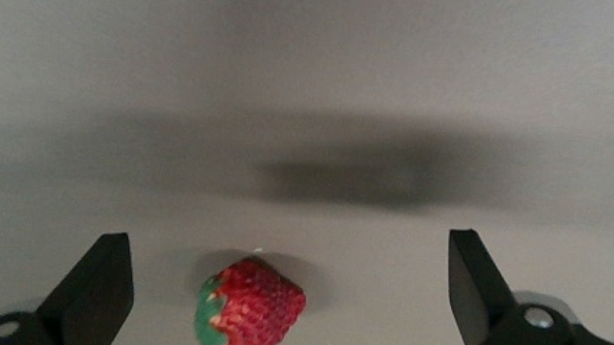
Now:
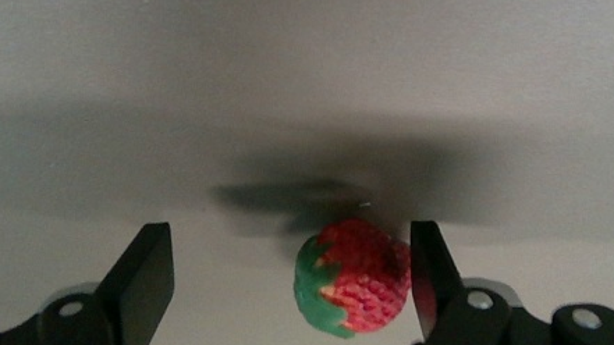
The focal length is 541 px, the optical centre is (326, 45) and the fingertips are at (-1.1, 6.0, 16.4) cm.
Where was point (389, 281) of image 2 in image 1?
[266, 312]
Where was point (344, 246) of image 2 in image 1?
[233, 284]
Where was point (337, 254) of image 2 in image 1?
[226, 290]
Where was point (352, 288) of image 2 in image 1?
[235, 318]
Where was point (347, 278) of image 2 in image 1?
[230, 310]
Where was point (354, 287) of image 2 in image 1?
[236, 317]
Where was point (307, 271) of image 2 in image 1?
[201, 304]
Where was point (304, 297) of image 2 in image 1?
[197, 324]
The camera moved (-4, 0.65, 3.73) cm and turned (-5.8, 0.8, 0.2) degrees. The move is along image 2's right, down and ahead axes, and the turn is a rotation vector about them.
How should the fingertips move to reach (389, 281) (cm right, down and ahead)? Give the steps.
Match in image 1: (266, 312)
Lens distortion: small
Corrected for the turn = (266, 312) rotated by (5.8, -0.8, -0.2) degrees = (262, 247)
Parallax in x = 262 - 389 = -127 px
Pixels from centre = 262 - 326 = -64 px
Depth = (focal length * move right - pixels from centre * move ahead) / parallax = (541 * (-4) - (-64) * 3.73) / (-127) = (-2164 - (-238.72)) / (-127) = -1925.28 / (-127) = 15.2 cm
Right of the camera = (x - centre x) * depth / focal length = (389 - 326) * 15.2 / 541 = 1.8 cm
Down from the camera = (y - centre y) * depth / focal length = (281 - 45) * 15.2 / 541 = 6.6 cm
From the fingertips = (right, down, depth) - fingertips = (1.8, 6.6, 15.2) - (-1.1, 6.0, 16.4) = (2.9, 0.6, -1.2) cm
Would closing now pinch that exact spot? maybe
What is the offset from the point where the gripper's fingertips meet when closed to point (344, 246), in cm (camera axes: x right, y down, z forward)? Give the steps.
Match in image 1: (233, 284)
Lens distortion: small
Corrected for the turn = (233, 284) rotated by (5.8, -0.8, -0.2) degrees = (230, 222)
Parallax in x = 230 - 344 = -114 px
Pixels from centre = 230 - 326 = -96 px
Depth = (focal length * move right - pixels from centre * move ahead) / parallax = (541 * (-4) - (-96) * 3.73) / (-114) = (-2164 - (-358.08)) / (-114) = -1805.92 / (-114) = 15.8 cm
Right of the camera = (x - centre x) * depth / focal length = (344 - 326) * 15.8 / 541 = 0.5 cm
Down from the camera = (y - centre y) * depth / focal length = (246 - 45) * 15.8 / 541 = 5.9 cm
From the fingertips = (right, down, depth) - fingertips = (0.5, 5.9, 15.8) - (-1.1, 6.0, 16.4) = (1.6, -0.1, -0.6) cm
Would closing now pinch that exact spot? yes
